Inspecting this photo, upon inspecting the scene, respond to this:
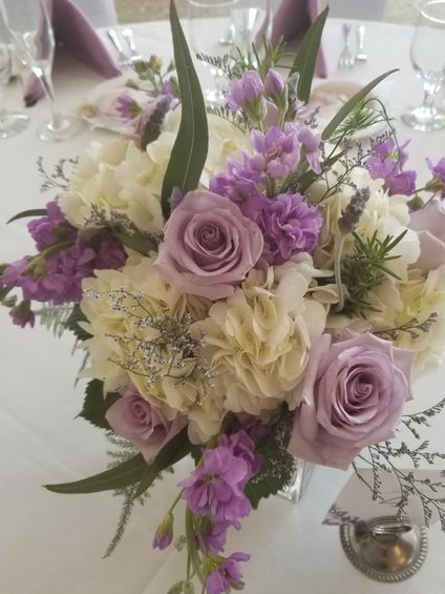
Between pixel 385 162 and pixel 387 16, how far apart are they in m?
3.08

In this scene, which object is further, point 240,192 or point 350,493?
point 350,493

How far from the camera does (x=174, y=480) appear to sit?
67 centimetres

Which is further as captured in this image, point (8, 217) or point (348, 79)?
point (348, 79)

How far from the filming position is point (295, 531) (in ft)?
2.05

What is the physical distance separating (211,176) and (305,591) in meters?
0.41

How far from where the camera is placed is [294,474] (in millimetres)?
601

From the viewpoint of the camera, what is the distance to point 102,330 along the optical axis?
46 cm

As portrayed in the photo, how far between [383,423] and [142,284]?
0.66 feet

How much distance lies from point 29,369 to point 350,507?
46 centimetres

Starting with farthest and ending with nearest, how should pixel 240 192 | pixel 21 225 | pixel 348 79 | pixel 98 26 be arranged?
pixel 98 26 → pixel 348 79 → pixel 21 225 → pixel 240 192

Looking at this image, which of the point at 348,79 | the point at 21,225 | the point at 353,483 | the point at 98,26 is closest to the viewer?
the point at 353,483

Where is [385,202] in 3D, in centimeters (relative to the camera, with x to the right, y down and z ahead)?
(13, -7, 46)

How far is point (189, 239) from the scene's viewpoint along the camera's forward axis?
41cm

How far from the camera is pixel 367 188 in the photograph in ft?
1.31

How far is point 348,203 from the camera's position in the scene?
16.8 inches

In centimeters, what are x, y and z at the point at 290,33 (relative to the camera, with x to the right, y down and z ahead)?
(14, -55, 123)

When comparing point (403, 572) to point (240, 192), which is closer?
point (240, 192)

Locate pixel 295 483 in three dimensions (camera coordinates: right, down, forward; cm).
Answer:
(8, 20, 64)

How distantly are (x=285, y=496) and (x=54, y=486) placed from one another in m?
0.29

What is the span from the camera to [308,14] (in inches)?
47.4

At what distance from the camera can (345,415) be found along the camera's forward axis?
397mm

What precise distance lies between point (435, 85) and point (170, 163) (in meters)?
0.79
